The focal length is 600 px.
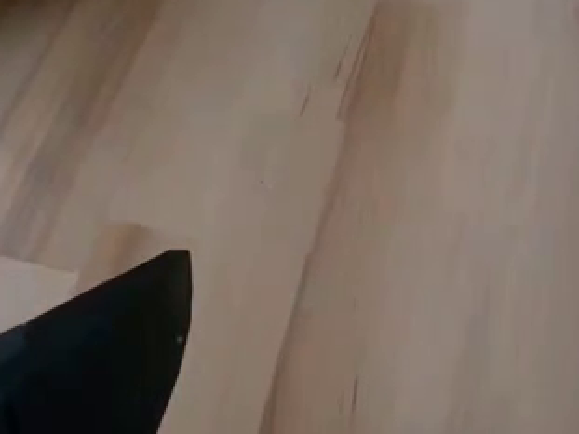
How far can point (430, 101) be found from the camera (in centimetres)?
26.6

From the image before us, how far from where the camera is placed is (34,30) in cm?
32.3

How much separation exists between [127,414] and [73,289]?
0.621 ft

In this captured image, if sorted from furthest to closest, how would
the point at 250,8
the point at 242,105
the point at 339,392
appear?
the point at 250,8 → the point at 242,105 → the point at 339,392

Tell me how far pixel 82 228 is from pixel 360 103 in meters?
0.13

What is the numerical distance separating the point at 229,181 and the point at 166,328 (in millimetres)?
175

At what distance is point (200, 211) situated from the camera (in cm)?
26.6

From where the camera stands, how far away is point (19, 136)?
0.30 metres

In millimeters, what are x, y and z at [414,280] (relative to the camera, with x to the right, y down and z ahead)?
(50, 25, 238)

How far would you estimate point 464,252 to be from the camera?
0.24m

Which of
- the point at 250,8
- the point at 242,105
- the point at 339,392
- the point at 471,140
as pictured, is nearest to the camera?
the point at 339,392

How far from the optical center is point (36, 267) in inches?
10.62

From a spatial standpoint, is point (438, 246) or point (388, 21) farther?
point (388, 21)

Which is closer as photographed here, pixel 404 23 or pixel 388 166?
pixel 388 166

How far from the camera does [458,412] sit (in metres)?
0.22

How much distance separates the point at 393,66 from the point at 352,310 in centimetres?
11.7

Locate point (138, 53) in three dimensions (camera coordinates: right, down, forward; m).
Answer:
(-0.074, -0.082, 0.305)

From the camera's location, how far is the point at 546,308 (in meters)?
0.22

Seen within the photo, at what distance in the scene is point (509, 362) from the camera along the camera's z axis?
0.22 m

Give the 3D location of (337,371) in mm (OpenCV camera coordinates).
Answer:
(19, 58, 230)

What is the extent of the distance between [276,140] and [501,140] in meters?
0.10

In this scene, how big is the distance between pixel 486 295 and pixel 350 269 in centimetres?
5.4

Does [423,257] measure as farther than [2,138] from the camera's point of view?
No
